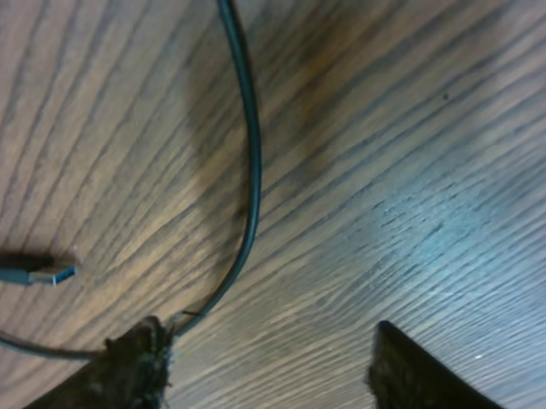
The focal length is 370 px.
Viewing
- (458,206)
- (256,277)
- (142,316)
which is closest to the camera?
(458,206)

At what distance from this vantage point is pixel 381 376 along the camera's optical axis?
0.09m

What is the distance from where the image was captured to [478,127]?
0.373 ft

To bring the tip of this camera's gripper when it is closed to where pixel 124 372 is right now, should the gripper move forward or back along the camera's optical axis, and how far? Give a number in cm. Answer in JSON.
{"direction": "back", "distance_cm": 2.8}

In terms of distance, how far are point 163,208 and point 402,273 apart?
0.317 feet

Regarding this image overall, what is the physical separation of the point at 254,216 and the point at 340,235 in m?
0.03

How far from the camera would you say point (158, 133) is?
0.13 meters

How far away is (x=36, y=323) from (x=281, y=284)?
131mm

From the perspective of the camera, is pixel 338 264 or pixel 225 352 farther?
pixel 225 352

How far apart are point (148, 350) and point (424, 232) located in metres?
0.10

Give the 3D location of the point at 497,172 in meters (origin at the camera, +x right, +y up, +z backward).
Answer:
(0.074, 0.011, -0.120)

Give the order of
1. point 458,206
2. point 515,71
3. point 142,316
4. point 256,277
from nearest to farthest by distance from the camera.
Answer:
point 515,71 → point 458,206 → point 256,277 → point 142,316

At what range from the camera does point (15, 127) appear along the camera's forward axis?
0.441 feet

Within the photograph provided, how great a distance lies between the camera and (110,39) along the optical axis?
0.376 ft

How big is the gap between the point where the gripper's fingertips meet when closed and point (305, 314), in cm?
6.9

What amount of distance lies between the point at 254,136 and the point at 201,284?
0.07m

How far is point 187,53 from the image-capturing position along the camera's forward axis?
0.11 meters

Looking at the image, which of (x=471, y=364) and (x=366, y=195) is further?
(x=471, y=364)

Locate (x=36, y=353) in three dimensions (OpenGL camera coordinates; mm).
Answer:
(-128, -81, -199)

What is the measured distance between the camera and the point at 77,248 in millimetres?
159

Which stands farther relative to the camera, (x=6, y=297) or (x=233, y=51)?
(x=6, y=297)

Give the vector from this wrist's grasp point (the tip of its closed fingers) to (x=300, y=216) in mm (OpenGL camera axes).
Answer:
(10, 30, -42)

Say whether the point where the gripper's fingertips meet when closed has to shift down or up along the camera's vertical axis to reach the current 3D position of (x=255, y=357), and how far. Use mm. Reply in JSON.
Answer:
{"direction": "down", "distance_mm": 40}

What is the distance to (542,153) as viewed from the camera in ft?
0.38

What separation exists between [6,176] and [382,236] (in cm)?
14.8

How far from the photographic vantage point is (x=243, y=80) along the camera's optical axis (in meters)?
0.12

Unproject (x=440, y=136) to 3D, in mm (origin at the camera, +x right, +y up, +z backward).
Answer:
(53, 22, -117)
